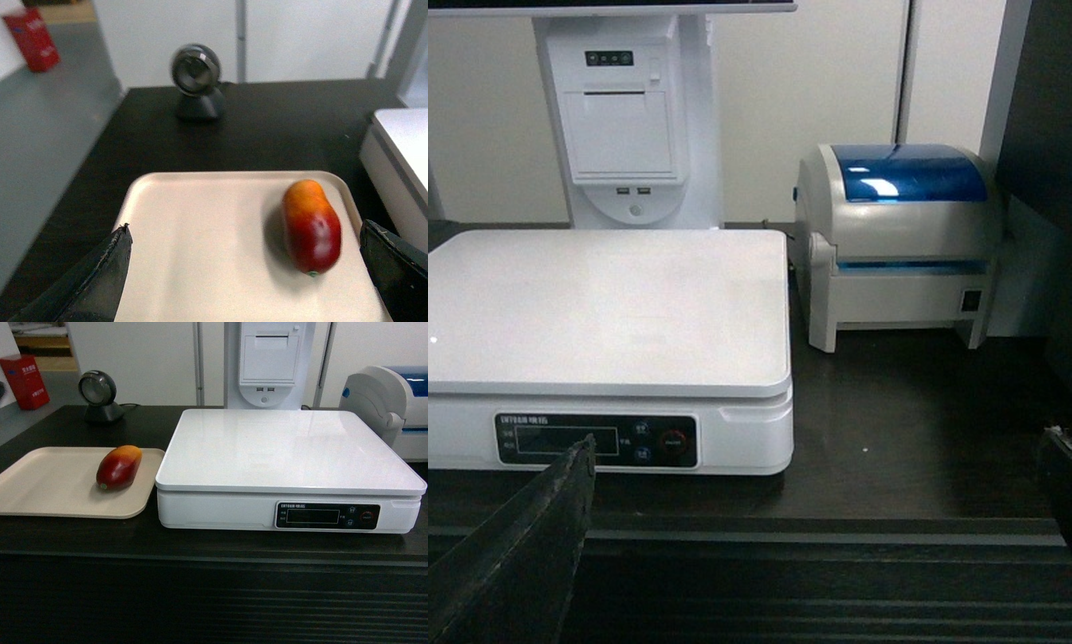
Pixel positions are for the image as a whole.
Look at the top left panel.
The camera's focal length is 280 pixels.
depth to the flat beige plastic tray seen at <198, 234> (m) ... 0.35
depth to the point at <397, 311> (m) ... 0.08
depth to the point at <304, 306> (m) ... 0.28
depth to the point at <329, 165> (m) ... 0.43
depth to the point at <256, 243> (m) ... 0.34
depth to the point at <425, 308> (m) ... 0.07
